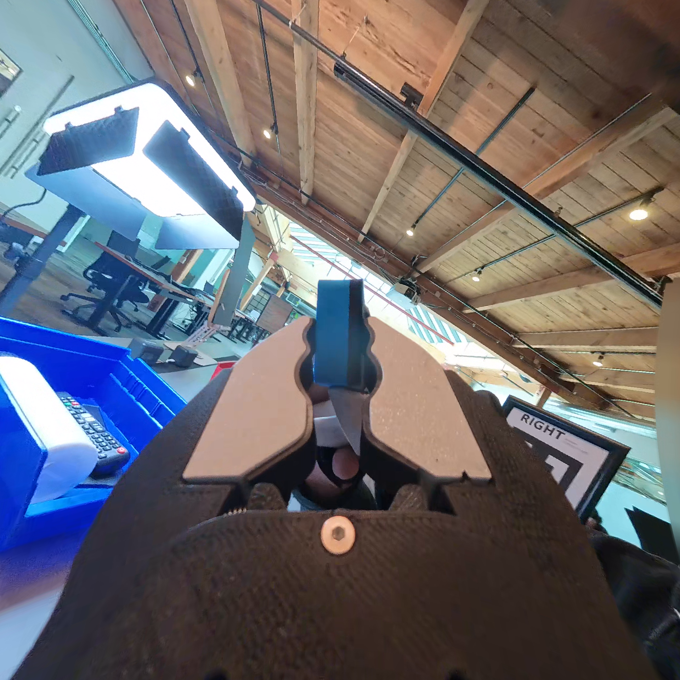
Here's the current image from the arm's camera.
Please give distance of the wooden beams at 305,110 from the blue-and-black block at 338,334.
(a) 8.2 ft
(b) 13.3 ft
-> b
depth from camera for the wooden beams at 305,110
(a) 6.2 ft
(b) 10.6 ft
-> b
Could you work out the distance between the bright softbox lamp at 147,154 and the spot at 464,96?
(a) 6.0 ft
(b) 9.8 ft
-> b
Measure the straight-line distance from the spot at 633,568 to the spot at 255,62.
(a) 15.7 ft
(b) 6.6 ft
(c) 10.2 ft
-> a
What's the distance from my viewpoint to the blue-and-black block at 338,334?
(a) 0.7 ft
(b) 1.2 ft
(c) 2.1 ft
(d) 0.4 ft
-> d
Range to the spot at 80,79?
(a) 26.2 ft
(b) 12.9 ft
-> b
